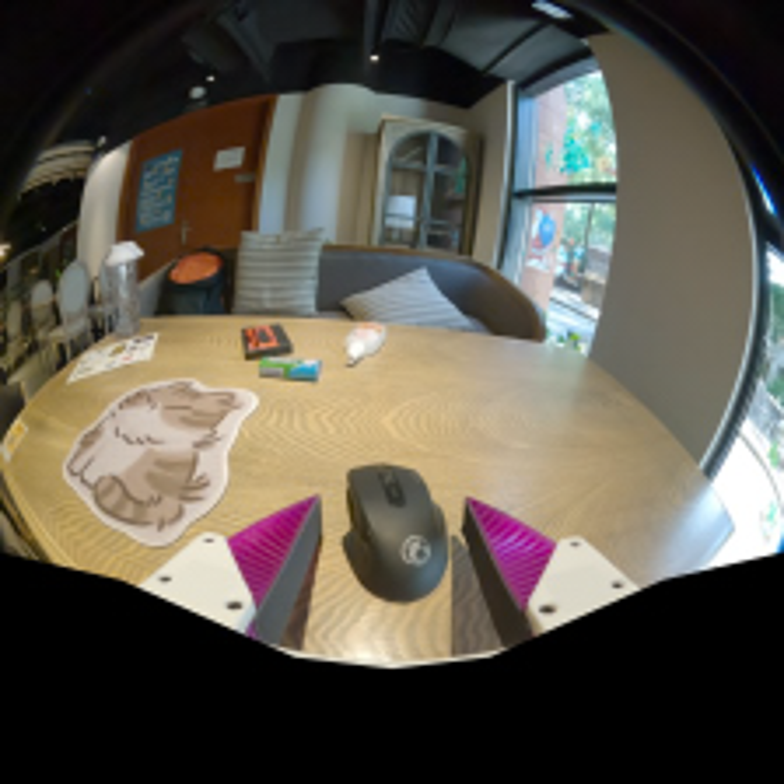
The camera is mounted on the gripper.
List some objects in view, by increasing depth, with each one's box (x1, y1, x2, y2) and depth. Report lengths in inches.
- black computer mouse: [343, 466, 448, 602], 6.7 in
- green and blue packet: [259, 357, 322, 382], 15.6 in
- black and red box: [242, 326, 294, 360], 18.8 in
- black backpack: [158, 248, 231, 315], 46.8 in
- striped pillow: [340, 270, 480, 332], 51.0 in
- striped pillow: [231, 228, 326, 315], 51.3 in
- gray sofa: [140, 245, 546, 343], 56.5 in
- white paper sheet: [214, 147, 245, 172], 75.6 in
- wooden glass cabinet: [371, 119, 480, 256], 81.7 in
- table lamp: [385, 196, 416, 242], 84.4 in

